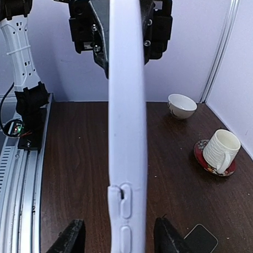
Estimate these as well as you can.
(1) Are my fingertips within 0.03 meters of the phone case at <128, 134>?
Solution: No
